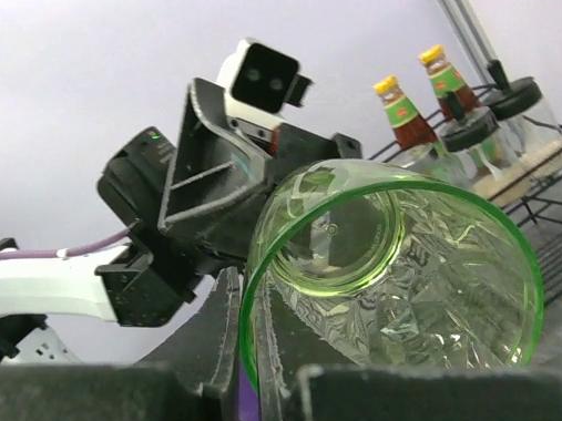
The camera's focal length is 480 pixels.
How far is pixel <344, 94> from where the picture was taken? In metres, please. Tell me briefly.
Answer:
About 0.850m from the camera.
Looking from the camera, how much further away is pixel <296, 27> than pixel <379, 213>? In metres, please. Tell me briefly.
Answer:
I'd say 0.659m.
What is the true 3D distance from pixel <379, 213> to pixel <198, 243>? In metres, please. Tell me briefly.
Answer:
They're about 0.129m apart.
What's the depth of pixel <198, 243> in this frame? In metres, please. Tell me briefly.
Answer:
Somewhere near 0.263m.
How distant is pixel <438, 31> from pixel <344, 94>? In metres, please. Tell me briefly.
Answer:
They're about 0.204m apart.
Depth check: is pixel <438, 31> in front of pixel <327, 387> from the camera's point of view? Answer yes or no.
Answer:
no
